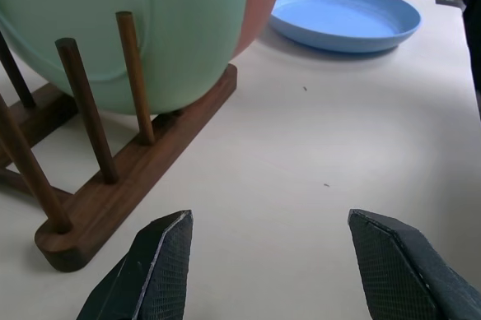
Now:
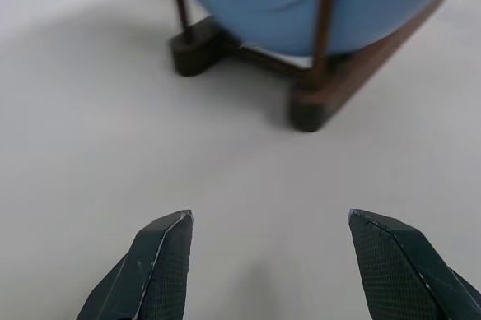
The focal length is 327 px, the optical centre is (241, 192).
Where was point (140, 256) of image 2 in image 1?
on the gripper
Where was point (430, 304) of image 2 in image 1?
on the gripper
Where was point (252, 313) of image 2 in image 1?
out of view
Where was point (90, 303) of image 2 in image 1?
on the gripper
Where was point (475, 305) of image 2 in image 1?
on the gripper
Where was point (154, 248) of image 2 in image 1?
on the gripper
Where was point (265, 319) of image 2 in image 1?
out of view
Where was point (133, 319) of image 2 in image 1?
on the gripper
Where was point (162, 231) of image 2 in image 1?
on the gripper
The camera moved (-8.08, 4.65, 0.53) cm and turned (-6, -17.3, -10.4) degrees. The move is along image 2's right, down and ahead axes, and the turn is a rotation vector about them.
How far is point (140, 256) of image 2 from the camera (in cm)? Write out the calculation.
Same point in image 1: it moves with the camera, so can't triangulate
Depth by eye ≈ 7.0 cm
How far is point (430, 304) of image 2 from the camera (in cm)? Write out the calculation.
Same point in image 1: it moves with the camera, so can't triangulate
Depth by eye ≈ 6.1 cm
